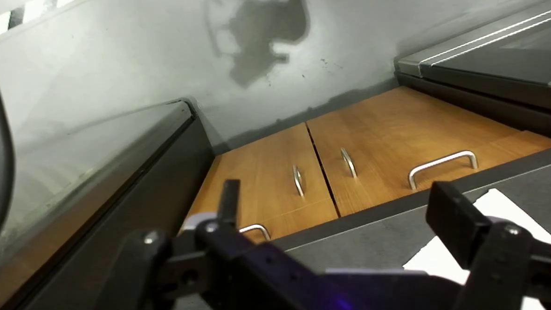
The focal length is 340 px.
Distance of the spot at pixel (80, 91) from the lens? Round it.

~123 centimeters.

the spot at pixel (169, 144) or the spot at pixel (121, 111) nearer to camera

The spot at pixel (169, 144).

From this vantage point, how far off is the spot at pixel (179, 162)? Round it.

~98 centimeters.

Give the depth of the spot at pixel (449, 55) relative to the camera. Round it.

~93 centimeters.

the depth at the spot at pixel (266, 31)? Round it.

~118 centimeters.

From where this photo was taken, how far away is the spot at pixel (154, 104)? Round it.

~126 centimeters.

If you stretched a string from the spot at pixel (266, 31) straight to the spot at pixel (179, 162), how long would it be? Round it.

~55 centimeters.

